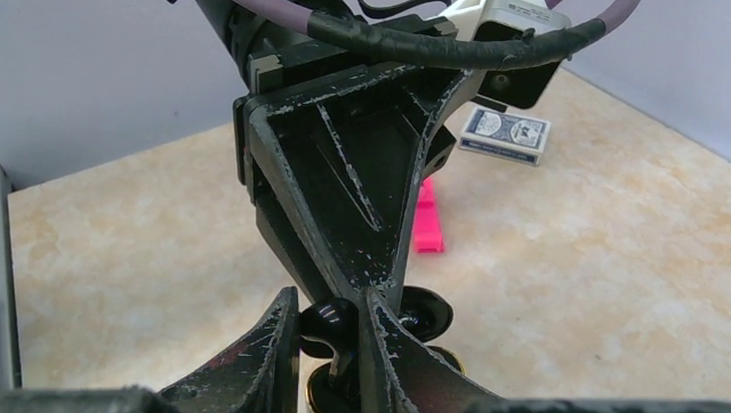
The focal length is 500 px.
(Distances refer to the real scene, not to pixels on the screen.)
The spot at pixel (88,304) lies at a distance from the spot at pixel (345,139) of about 35.2 cm.
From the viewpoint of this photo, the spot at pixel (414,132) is 18.6 cm away.
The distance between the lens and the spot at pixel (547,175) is 53.5 cm.
